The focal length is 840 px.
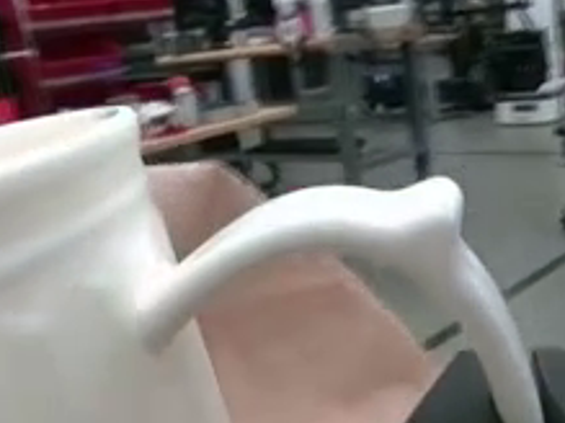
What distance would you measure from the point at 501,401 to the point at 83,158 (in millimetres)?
52

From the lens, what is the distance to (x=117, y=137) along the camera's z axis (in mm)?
102

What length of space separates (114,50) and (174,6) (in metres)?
0.42

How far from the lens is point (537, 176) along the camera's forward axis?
4.44m

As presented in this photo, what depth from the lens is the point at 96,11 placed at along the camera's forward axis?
14.058ft

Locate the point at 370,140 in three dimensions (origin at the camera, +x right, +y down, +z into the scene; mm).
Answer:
(457, -358, 4240)

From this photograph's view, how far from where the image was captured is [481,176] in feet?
15.16

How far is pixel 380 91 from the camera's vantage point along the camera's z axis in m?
5.16

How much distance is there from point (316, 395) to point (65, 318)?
1.069 feet

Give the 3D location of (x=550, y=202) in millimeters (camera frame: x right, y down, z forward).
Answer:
(1307, -46, 3916)

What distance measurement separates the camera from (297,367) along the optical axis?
16.13 inches

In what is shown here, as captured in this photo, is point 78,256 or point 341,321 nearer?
point 78,256

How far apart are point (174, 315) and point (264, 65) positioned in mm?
4028

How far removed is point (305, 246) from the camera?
85 millimetres

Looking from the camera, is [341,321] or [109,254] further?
[341,321]

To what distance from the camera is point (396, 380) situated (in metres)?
0.43

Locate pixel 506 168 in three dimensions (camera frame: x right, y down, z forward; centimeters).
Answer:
(130.8, -24.9, 472.2)

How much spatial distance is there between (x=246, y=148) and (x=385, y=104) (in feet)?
4.14

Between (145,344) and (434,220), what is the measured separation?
0.04 metres

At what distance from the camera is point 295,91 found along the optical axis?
3.88 metres
